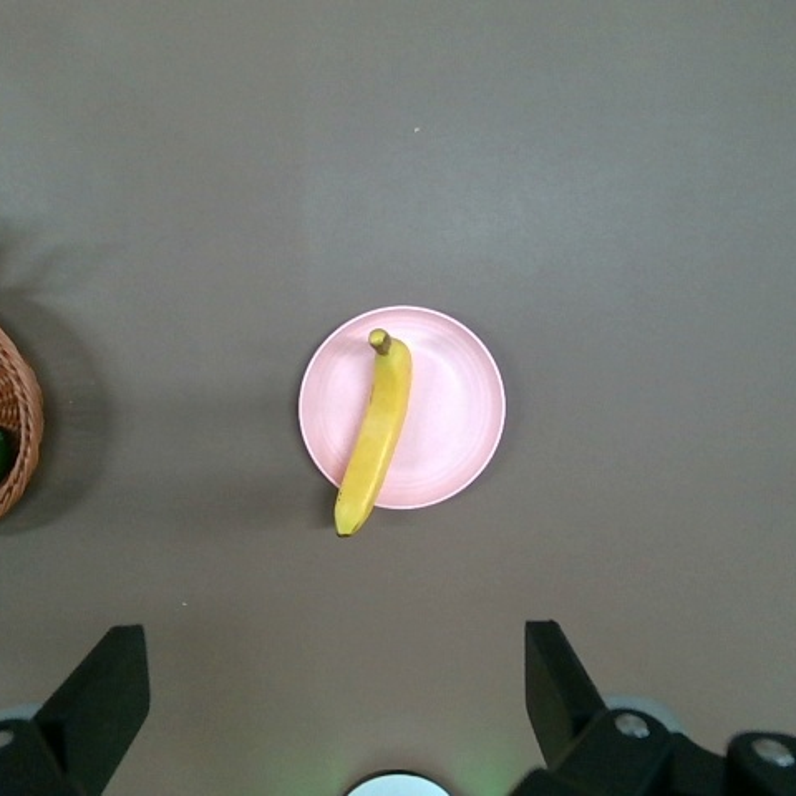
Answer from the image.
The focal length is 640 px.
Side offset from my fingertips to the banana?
23 millimeters right

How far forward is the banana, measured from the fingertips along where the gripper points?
430 millimeters

